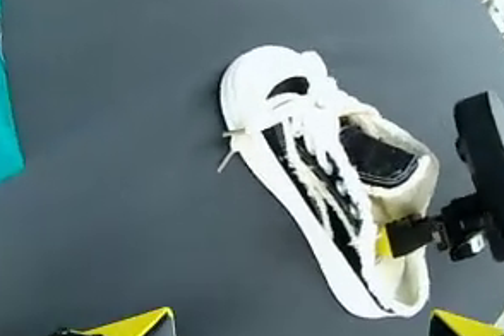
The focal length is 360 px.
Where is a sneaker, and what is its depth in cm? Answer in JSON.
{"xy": [343, 170], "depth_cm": 23.4}
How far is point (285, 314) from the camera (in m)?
0.28
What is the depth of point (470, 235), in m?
0.21
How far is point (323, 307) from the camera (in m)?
0.30
